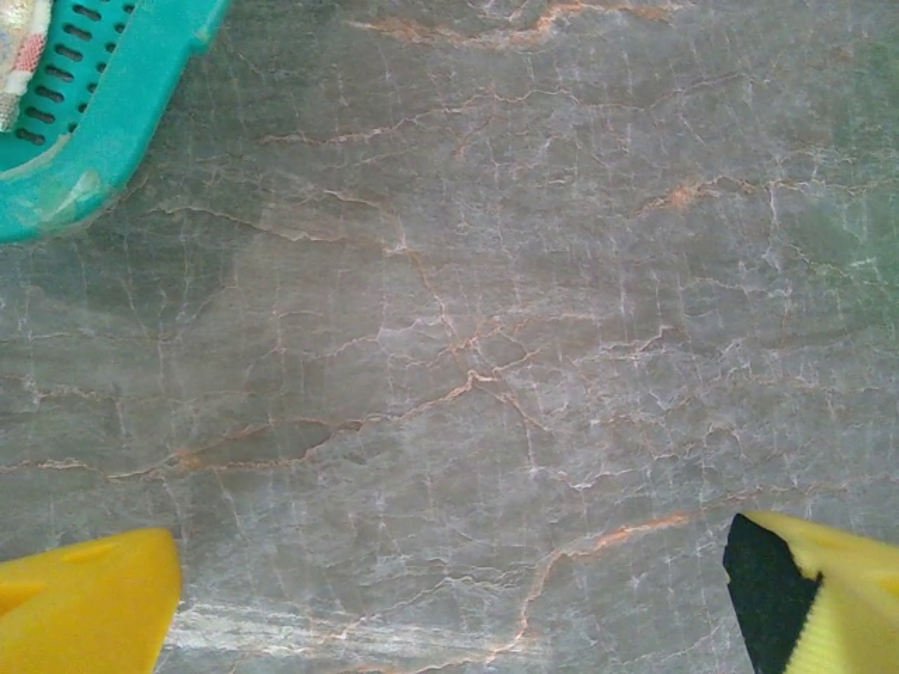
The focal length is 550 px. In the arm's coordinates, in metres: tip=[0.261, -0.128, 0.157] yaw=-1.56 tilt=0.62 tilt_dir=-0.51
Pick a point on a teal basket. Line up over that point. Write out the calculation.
Teal basket: pixel (99, 127)
Where the gripper would land: (337, 446)
Error right in the picture ~ -0.065 m
Error up in the picture ~ 0.084 m
Picture right, in the arm's axes = (cos(yaw), sin(yaw)) = (cos(-1.56), sin(-1.56)) = (0.011, -1.000)
Picture up, in the arm's axes = (-sin(yaw), cos(yaw)) = (1.000, 0.011)
Move = error right * picture right + error up * picture up = -0.065 * (0.011, -1.000) + 0.084 * (1.000, 0.011) = (0.083, 0.066) m
New position = tip + move = (0.261, -0.128) + (0.083, 0.066) = (0.344, -0.062) m
Distance to move = sqrt(0.083**2 + 0.066**2) = 0.106 m
Already lined up (within 0.02 m)? 0.106 >= 0.02, so no
